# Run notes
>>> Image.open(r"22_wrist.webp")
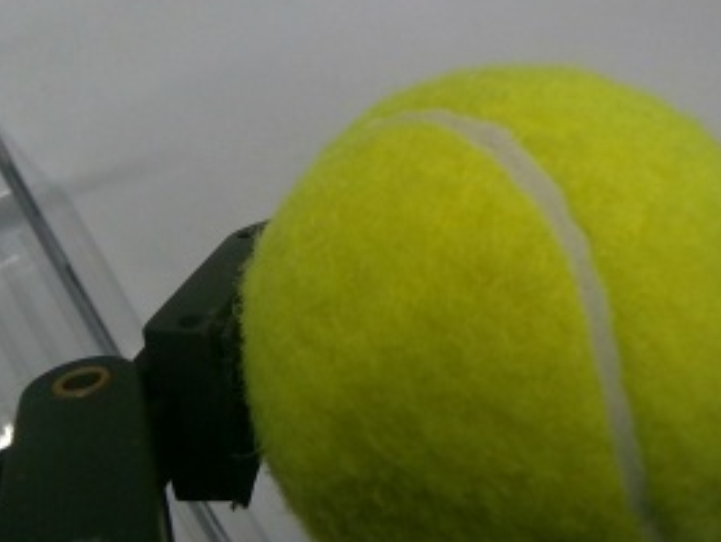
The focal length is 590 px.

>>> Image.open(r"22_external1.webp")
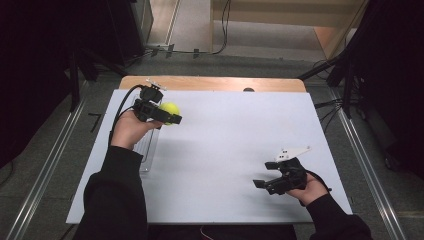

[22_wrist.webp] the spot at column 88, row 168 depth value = 235 mm
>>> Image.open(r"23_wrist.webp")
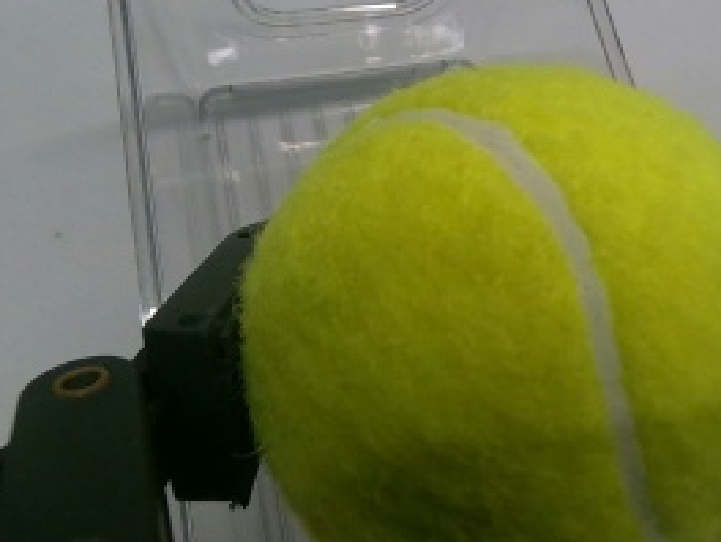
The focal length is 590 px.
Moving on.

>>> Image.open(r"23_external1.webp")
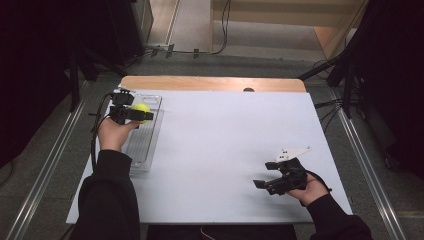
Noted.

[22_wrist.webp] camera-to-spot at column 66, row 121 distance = 239 mm
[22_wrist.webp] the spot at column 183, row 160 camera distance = 238 mm
